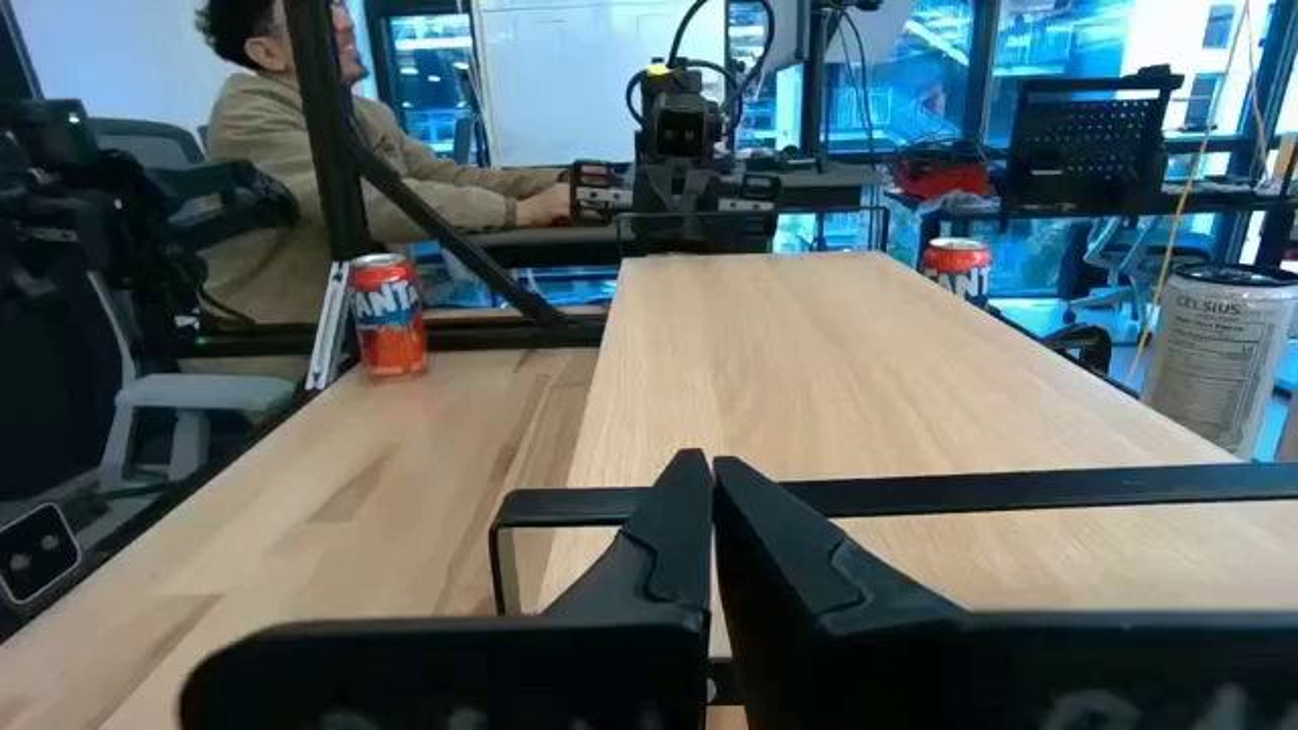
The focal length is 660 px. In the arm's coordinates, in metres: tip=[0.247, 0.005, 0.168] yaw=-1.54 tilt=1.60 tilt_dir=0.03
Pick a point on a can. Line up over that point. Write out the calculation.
Can: pixel (1228, 303)
Where the gripper would land: below the image
Offset right in the image ≈ 0.286 m
Offset up in the image ≈ 0.239 m
Image right, in the arm's axes = (cos(yaw), sin(yaw)) = (cos(-1.54), sin(-1.54)) = (0.031, -1.000)
Image up, in the arm's axes = (-sin(yaw), cos(yaw)) = (1.000, 0.031)
Move = offset right × image right + offset up × image up = 0.286 × (0.031, -1.000) + 0.239 × (1.000, 0.031) = (0.248, -0.279) m
Target = tip + move = (0.247, 0.005) + (0.248, -0.279) = (0.495, -0.274) m
Distance to move = √(0.248² + (-0.279)²) = 0.373 m
Lined up already (within 0.02 m)? 0.373 ≥ 0.02, so no
